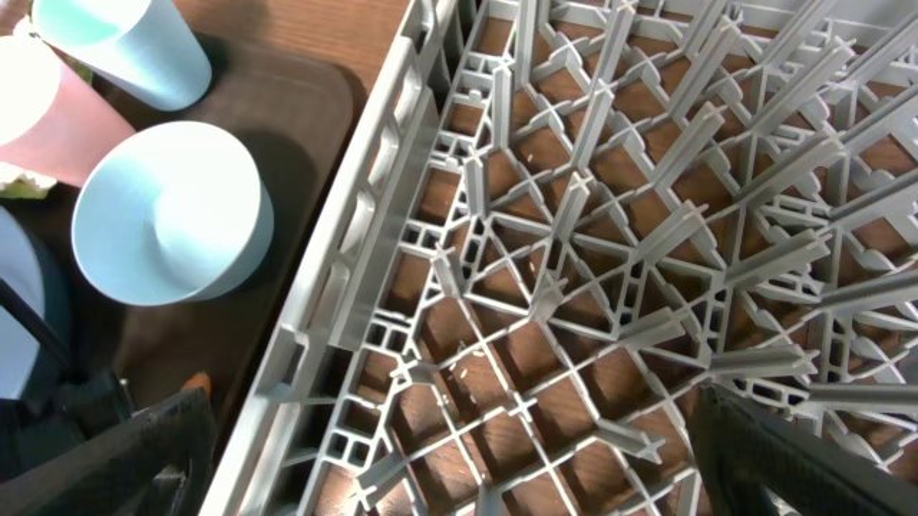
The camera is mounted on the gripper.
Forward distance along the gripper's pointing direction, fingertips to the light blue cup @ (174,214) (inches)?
9.3 in along the approach axis.
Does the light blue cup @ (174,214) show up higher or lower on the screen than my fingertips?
The light blue cup @ (174,214) is higher in the image.
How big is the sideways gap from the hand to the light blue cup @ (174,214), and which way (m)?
0.200 m left.
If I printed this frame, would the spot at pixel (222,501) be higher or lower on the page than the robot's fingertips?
The spot at pixel (222,501) is lower in the frame.
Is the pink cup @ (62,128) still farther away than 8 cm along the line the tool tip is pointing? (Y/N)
Y
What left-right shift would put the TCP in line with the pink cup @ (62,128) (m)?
0.236 m left or so.
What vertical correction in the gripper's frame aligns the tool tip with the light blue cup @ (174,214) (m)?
Move the gripper 0.038 m down.
